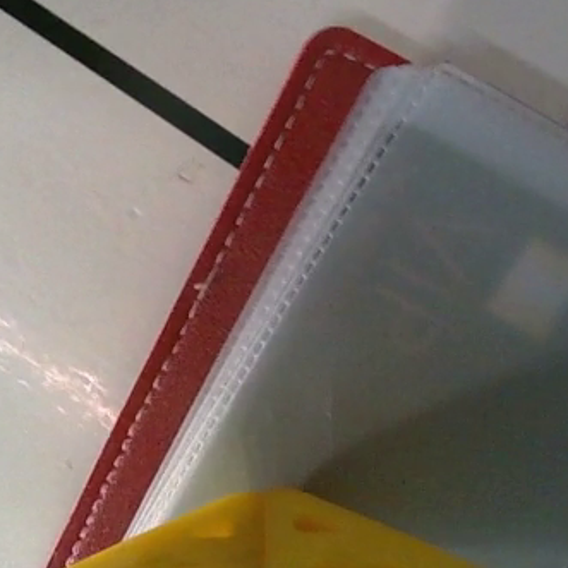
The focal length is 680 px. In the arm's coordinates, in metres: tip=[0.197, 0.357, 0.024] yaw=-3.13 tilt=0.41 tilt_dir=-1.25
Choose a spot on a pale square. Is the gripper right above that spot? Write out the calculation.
Pale square: pixel (539, 287)
Spot straight below the gripper: (271, 494)
Offset right in the image ≈ 0.035 m
Offset up in the image ≈ 0.033 m
Image right, in the arm's axes = (cos(yaw), sin(yaw)) = (cos(-3.13), sin(-3.13)) = (-1.000, -0.012)
Image up, in the arm's axes = (-sin(yaw), cos(yaw)) = (0.012, -1.000)
Move = offset right × image right + offset up × image up = 0.035 × (-1.000, -0.012) + 0.033 × (0.012, -1.000) = (-0.035, -0.033) m
Goal = tip + move = (0.197, 0.357) + (-0.035, -0.033) = (0.162, 0.324) m
Distance to move = √((-0.035)² + (-0.033)²) = 0.048 m
Lined up (within 0.02 m)? 0.048 ≥ 0.02, so no
